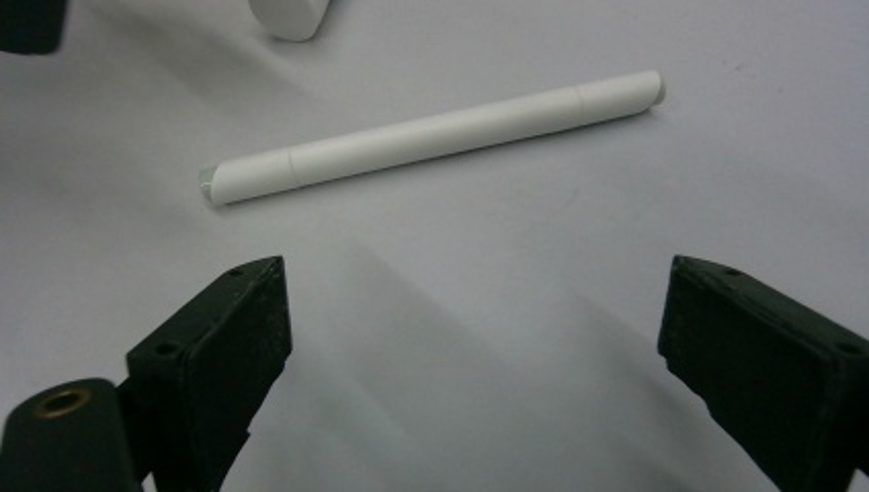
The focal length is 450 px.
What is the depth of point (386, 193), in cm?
13.9
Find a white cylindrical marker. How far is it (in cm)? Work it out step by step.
Location: (292, 169)
Endpoints: (201, 187), (662, 87)
Size in the image = √((662 - 201)² + (187 - 87)²) = 472 px
Physical size ≈ 15.0 cm
Distance = focal length · physical size / size in the image = 450 · 15.0 / 472 = 14.3 cm
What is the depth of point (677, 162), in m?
0.139
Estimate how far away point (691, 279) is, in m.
0.078
